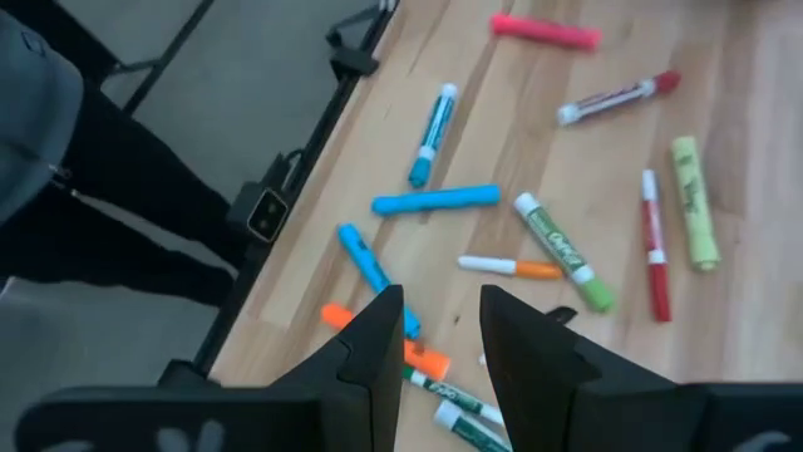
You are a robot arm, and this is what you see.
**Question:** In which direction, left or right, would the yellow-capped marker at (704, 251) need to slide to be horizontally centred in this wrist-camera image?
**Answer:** Left.

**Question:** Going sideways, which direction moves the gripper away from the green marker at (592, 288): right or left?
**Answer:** Left.

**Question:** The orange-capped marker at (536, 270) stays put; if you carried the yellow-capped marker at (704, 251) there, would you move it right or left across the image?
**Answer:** Left.

